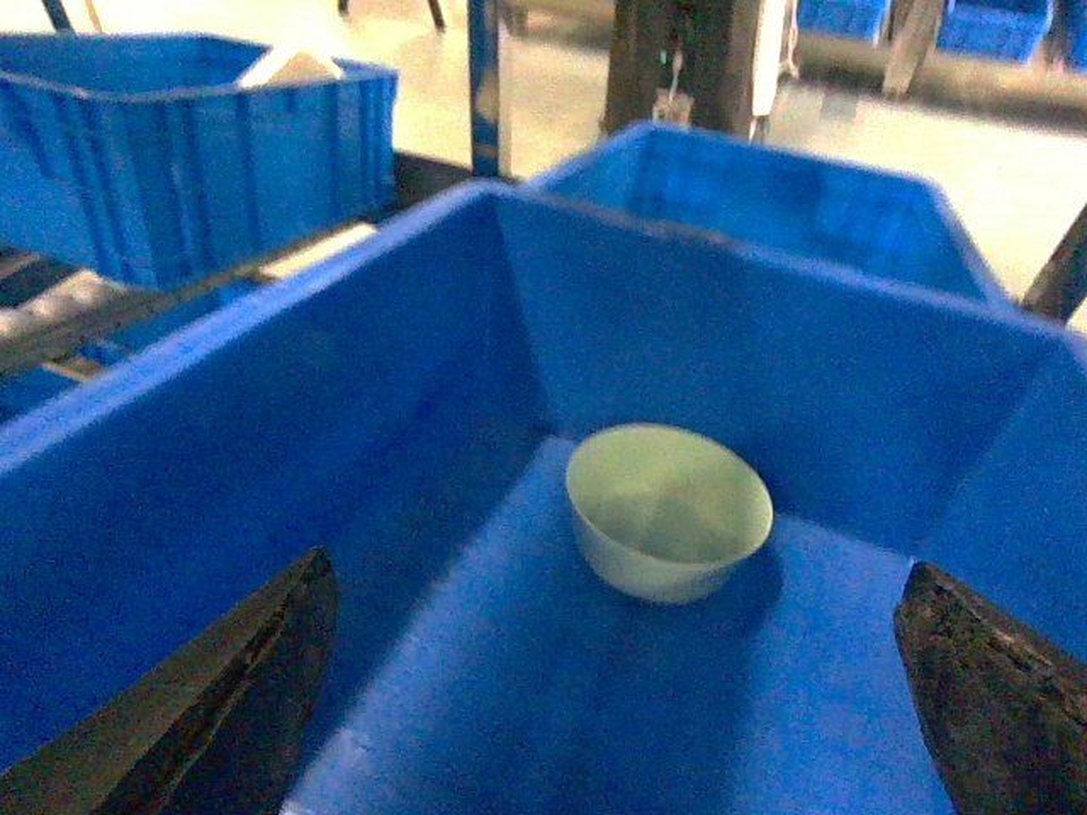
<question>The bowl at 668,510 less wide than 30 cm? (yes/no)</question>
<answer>yes</answer>
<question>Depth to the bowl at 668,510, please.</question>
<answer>17.5 in</answer>
